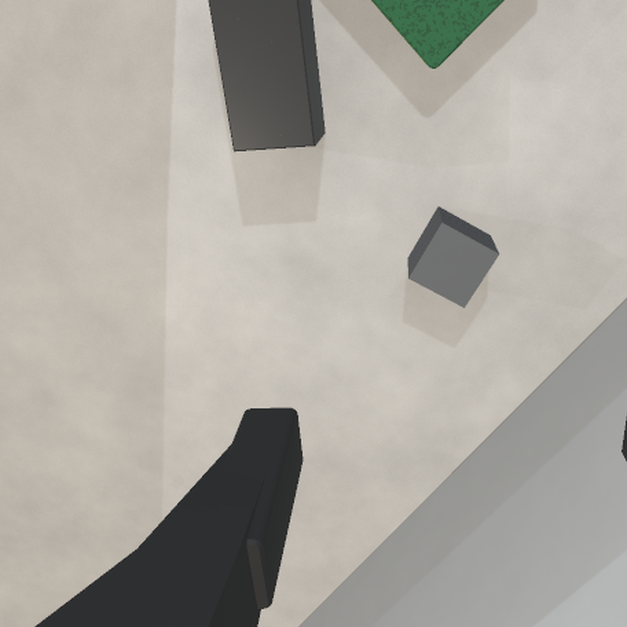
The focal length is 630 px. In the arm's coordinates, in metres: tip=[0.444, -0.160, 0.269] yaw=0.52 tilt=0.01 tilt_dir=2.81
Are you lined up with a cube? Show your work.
Cube: at (451, 257)
Spot straight below the gripper: (420, 172)
Error right in the image ≈ 0.014 m
Error up in the image ≈ -0.038 m
Image right, in the arm's axes = (cos(yaw), sin(yaw)) = (cos(0.52), sin(0.52)) = (0.868, 0.497)
Image up, in the arm's axes = (-sin(yaw), cos(yaw)) = (-0.497, 0.868)
Move = error right × image right + error up × image up = 0.014 × (0.868, 0.497) + (-0.038) × (-0.497, 0.868) = (0.031, -0.026) m
New position = tip + move = (0.444, -0.160) + (0.031, -0.026) = (0.475, -0.186) m
Length of the move = √(0.031² + (-0.026)²) = 0.040 m
Lined up (within 0.02 m)? 0.040 ≥ 0.02, so no
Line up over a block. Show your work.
Block: at (268, 72)
Spot straight below the gripper: (420, 172)
Error right in the image ≈ -0.069 m
Error up in the image ≈ 0.055 m
Image right, in the arm's axes = (cos(yaw), sin(yaw)) = (cos(0.52), sin(0.52)) = (0.868, 0.497)
Image up, in the arm's axes = (-sin(yaw), cos(yaw)) = (-0.497, 0.868)
Move = error right × image right + error up × image up = -0.069 × (0.868, 0.497) + 0.055 × (-0.497, 0.868) = (-0.087, 0.013) m
New position = tip + move = (0.444, -0.160) + (-0.087, 0.013) = (0.357, -0.147) m
Length of the move = √((-0.087)² + 0.013²) = 0.088 m
Lined up before the move (within 0.02 m)? 0.088 ≥ 0.02, so no
